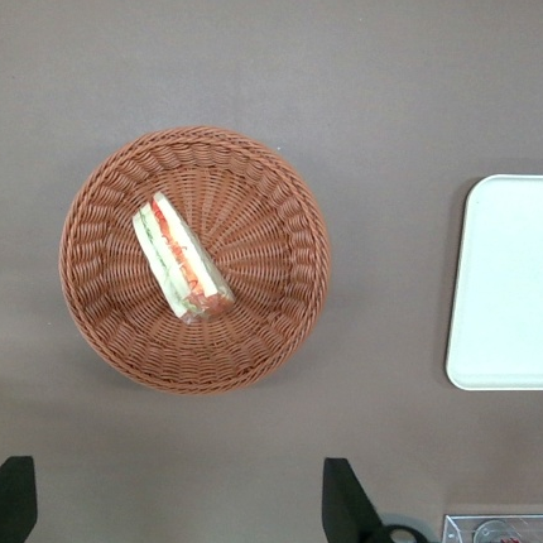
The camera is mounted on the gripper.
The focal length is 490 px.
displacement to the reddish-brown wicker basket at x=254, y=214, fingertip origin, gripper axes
0.055 m right, 0.092 m up, 0.419 m forward.
